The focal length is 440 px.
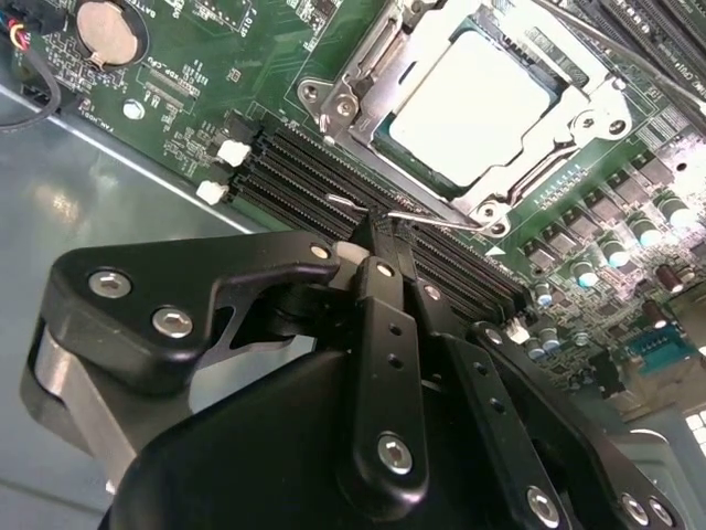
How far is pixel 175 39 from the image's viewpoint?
0.15 meters

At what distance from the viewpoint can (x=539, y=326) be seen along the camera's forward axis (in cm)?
21.8

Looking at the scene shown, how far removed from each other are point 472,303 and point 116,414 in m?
0.17

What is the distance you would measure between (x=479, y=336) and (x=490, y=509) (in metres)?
0.05

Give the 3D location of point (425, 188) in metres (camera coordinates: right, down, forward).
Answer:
(0.029, -0.029, 0.171)

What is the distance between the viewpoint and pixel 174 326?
2.74 inches

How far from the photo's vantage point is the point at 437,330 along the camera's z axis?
10.7cm

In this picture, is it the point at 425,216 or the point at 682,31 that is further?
the point at 425,216

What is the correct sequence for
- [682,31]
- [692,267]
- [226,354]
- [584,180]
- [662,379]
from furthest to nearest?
[662,379] > [692,267] > [584,180] > [682,31] > [226,354]

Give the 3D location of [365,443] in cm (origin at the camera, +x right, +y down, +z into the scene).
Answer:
(0.2, 2.6, 6.2)

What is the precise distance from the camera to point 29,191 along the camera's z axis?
0.543 feet

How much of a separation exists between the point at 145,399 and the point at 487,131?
133 millimetres

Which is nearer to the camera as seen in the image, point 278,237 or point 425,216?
point 278,237

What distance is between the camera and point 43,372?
7.3 cm

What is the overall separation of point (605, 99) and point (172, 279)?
14.7cm

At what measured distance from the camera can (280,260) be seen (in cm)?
10.0

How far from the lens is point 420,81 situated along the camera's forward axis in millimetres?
143

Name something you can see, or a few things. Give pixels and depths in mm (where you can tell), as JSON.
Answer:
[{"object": "thin wire locking lever", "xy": [426, 220]}, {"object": "silvery cpu cover", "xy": [360, 78], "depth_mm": 146}, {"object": "green motherboard", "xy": [209, 66], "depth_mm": 154}]
